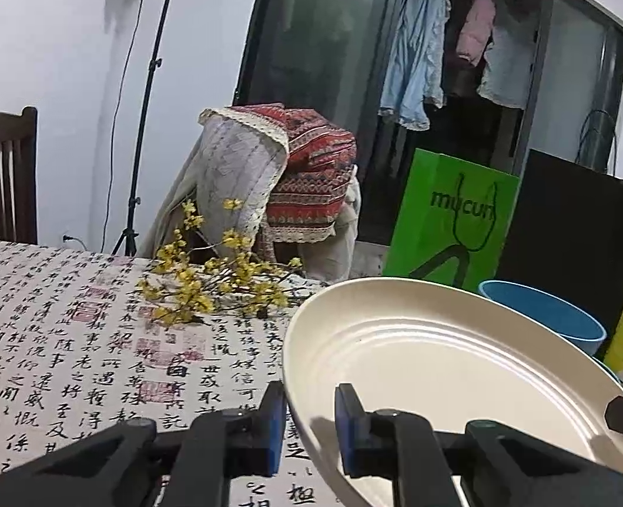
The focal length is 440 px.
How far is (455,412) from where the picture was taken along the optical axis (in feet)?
0.638

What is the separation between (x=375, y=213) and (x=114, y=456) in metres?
3.112

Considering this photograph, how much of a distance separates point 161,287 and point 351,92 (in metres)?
1.851

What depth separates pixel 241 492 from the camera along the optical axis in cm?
30.0

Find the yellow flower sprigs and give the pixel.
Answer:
[211,280]

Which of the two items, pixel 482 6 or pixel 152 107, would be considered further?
pixel 482 6

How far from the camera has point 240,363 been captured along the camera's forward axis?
490mm

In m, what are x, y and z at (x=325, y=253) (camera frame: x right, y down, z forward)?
(0.045, -0.001, 1.396)

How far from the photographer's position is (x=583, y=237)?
0.674m

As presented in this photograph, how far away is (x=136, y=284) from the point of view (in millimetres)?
631

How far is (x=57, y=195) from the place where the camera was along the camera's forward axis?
1421 millimetres

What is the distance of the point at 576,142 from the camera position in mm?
2497

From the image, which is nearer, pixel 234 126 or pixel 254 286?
pixel 254 286

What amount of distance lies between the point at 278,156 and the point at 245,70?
3.465ft

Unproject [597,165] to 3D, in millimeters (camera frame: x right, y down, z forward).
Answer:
(1953, -638, 2520)

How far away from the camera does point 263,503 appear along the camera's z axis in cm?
29.4

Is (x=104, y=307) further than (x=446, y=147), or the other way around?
(x=446, y=147)

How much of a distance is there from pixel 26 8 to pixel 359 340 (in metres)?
1.230
